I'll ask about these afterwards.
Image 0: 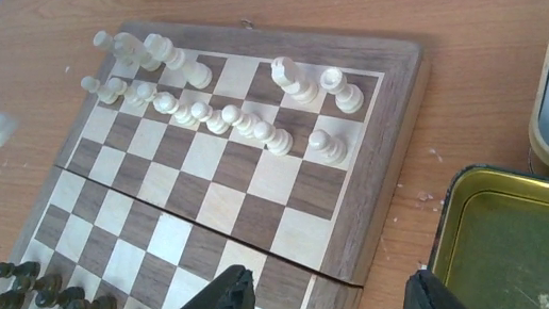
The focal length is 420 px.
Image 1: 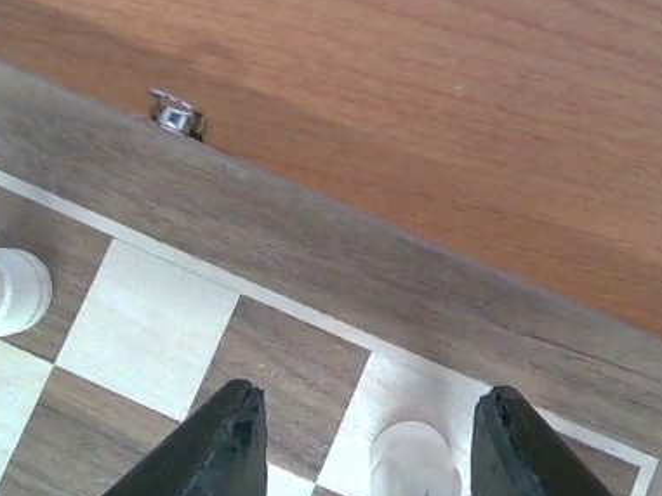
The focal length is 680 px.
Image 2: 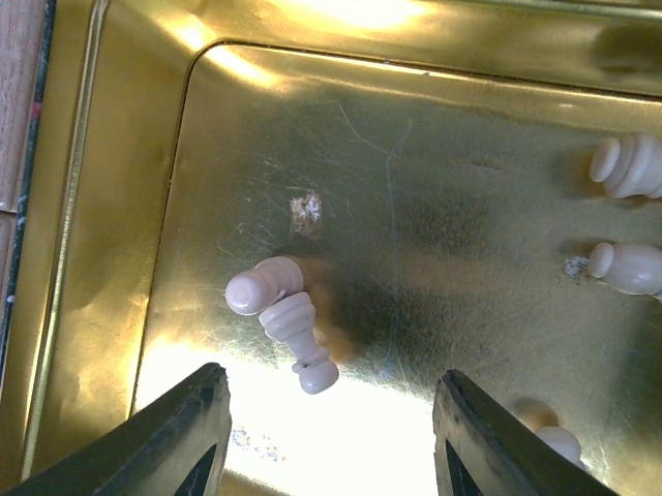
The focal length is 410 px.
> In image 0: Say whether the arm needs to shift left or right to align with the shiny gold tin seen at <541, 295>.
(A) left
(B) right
B
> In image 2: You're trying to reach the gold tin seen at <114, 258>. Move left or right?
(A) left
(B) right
A
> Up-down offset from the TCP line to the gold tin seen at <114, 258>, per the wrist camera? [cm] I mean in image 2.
up: 1.5 cm
